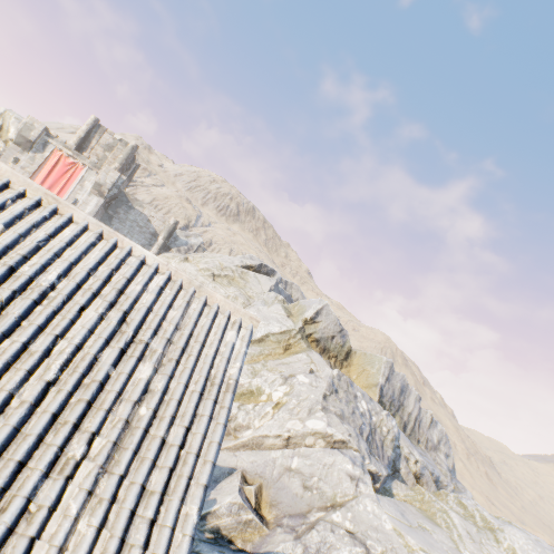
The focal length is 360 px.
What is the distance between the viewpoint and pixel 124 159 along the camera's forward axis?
3825 cm

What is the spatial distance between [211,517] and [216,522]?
0.24 metres

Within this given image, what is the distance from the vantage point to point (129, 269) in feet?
13.6

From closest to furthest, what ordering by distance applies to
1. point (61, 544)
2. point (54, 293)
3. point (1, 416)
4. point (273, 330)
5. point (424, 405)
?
point (61, 544) < point (1, 416) < point (54, 293) < point (273, 330) < point (424, 405)

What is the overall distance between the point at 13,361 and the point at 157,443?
1.43 m

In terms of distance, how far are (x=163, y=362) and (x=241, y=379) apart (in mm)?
19781

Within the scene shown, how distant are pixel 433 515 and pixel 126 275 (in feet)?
63.7

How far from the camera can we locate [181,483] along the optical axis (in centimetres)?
313

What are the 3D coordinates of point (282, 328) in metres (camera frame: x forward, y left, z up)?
(26.06, -0.34, -3.77)

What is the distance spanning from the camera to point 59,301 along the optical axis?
3.41 metres

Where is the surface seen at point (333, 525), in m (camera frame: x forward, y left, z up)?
(10.15, -1.58, -7.02)

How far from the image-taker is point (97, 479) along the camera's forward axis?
110 inches

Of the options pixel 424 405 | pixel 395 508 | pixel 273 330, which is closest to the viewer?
pixel 395 508

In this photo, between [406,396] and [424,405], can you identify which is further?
[424,405]

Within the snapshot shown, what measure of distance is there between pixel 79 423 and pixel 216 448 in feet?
4.25

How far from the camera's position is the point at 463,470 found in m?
54.4

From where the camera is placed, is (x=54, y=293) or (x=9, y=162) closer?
(x=54, y=293)

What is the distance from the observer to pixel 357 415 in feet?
58.5

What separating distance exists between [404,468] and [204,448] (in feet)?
70.4

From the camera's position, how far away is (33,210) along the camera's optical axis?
3.92m

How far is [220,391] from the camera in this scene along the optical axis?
3.96 meters

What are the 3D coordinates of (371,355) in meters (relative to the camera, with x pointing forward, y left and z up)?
(27.82, -7.19, -6.02)

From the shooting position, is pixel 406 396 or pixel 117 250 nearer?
pixel 117 250
